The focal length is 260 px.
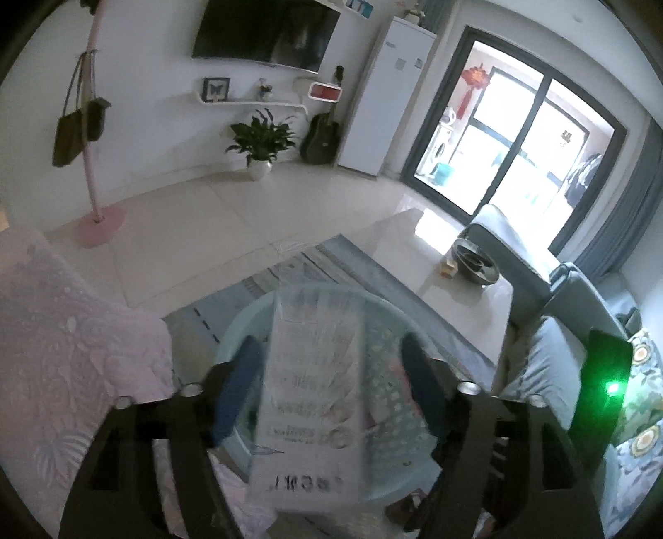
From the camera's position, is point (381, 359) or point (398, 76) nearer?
point (381, 359)

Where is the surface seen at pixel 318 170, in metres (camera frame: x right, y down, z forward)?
(-0.124, -0.955, 2.204)

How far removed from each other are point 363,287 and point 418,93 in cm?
241.3

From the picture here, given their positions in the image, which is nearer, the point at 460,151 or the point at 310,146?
the point at 310,146

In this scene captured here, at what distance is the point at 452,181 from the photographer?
3.035 m

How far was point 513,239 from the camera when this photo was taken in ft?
4.611

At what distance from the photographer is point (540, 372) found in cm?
78.8

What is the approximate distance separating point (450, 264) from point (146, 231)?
4.817 ft

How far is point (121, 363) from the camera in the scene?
113 mm

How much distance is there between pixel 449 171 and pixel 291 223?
2722 millimetres

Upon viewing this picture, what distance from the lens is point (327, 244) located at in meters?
0.823

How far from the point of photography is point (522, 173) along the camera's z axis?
1.985m

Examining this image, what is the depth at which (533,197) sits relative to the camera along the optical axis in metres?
2.009

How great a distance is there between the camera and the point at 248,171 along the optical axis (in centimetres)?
173.4

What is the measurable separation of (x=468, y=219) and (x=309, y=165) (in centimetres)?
179.4

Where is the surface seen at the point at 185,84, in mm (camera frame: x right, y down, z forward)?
(-878, -1136, 1010)

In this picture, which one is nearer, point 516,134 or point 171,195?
point 171,195
